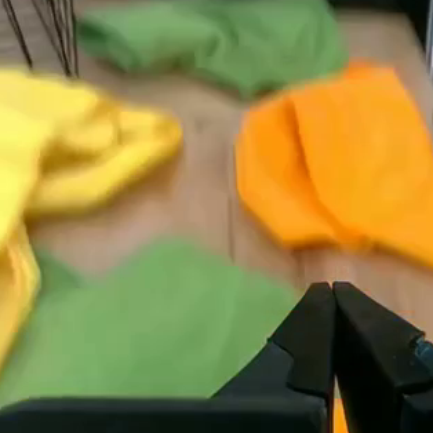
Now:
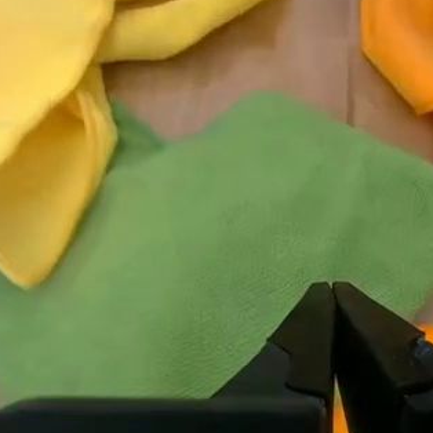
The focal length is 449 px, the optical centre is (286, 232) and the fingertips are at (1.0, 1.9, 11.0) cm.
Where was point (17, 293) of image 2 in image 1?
out of view
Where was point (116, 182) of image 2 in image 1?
[40, 318]
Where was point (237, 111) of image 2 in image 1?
[142, 257]
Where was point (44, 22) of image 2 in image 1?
out of view
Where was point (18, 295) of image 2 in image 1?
out of view
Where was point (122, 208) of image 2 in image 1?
[47, 339]
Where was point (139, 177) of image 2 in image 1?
[61, 311]
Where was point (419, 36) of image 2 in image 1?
[280, 186]
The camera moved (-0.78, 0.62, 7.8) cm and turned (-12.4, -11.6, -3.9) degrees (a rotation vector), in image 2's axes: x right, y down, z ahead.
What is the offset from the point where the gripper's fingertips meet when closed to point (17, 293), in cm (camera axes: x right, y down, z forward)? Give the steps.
In image 1: out of view, so can't triangulate
Depth by eye ~ 20.5 cm
Right of the camera = (x - centre x) * depth / focal length = (17 - 286) * 20.5 / 449 = -12.3 cm
Down from the camera = (y - centre y) * depth / focal length = (293 - 232) * 20.5 / 449 = 2.8 cm
From the fingertips = (right, down, depth) - fingertips = (-12.3, 2.8, 20.5) - (1.0, 1.9, 11.0) = (-13.3, 0.9, 9.5) cm
Between the fingers? no
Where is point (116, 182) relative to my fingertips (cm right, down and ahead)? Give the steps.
In image 1: (40, 318)
Lens distortion: small, but the shift is too small to rely on once the turn is undone
Depth by eye ~ 22.7 cm
Right of the camera = (x - centre x) * depth / focal length = (116 - 286) * 22.7 / 449 = -8.6 cm
Down from the camera = (y - centre y) * depth / focal length = (182 - 232) * 22.7 / 449 = -2.5 cm
From the fingertips = (right, down, depth) - fingertips = (-8.6, -2.5, 22.7) - (1.0, 1.9, 11.0) = (-9.6, -4.4, 11.7) cm
Between the fingers? no
